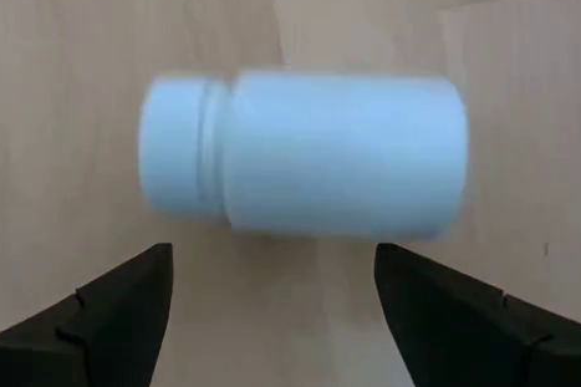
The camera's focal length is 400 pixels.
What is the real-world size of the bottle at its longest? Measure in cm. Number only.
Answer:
6.9
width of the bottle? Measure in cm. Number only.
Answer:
3.6
